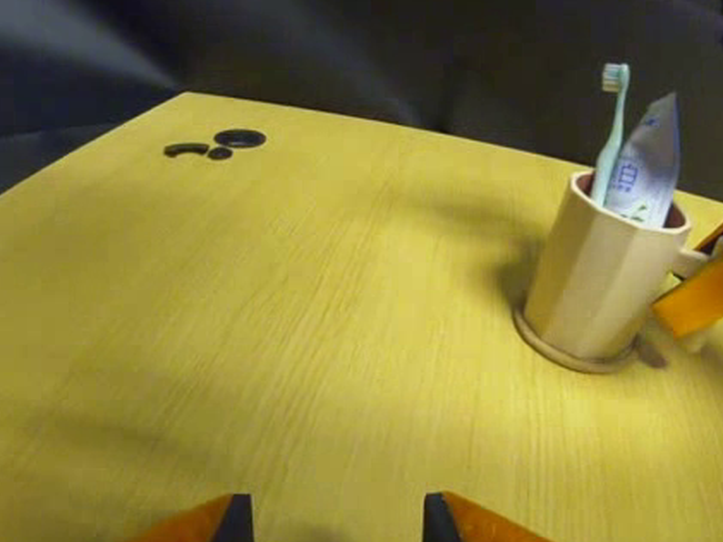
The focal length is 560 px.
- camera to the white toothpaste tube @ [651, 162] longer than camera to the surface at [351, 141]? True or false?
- False
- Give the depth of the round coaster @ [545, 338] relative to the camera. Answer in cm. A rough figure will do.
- 32 centimetres from the camera.
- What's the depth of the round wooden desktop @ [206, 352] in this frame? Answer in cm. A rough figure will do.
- Roughly 29 centimetres.
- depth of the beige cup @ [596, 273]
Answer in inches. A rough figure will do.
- It's about 11 inches away.
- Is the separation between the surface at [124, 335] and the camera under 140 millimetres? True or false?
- False
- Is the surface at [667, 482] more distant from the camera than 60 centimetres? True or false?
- False
